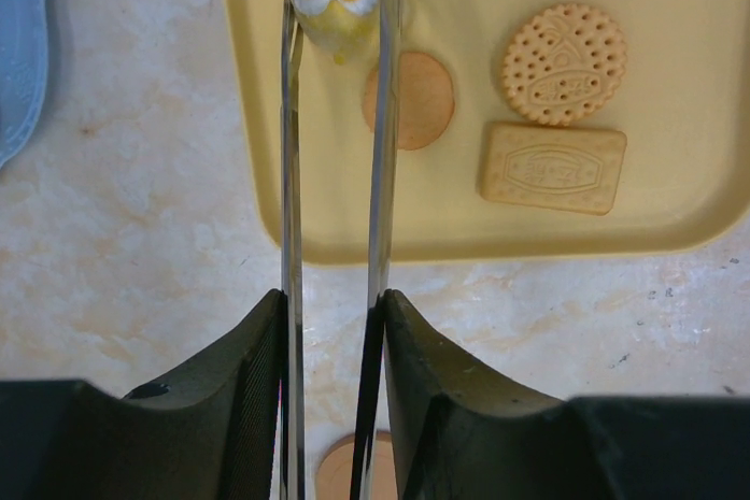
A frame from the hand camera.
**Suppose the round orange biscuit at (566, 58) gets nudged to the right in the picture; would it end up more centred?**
no

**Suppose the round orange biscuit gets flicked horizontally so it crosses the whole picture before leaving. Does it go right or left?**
left

